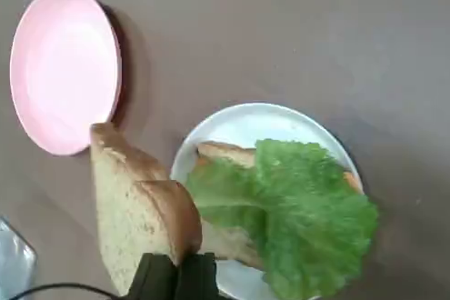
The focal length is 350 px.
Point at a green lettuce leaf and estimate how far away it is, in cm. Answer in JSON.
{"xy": [308, 222], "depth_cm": 27.0}
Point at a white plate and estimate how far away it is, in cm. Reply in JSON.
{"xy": [244, 124], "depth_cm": 32.7}
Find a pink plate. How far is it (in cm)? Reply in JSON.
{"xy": [65, 63], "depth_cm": 44.9}
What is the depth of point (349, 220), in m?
0.257
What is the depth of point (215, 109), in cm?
35.1
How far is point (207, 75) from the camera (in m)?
0.352
